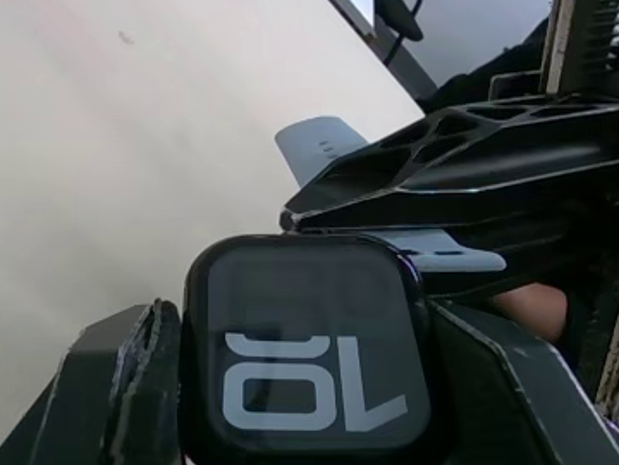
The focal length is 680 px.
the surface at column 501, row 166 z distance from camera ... 12.1 centimeters
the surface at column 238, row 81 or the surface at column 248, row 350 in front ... The surface at column 248, row 350
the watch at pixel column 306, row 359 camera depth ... 8.9 centimeters
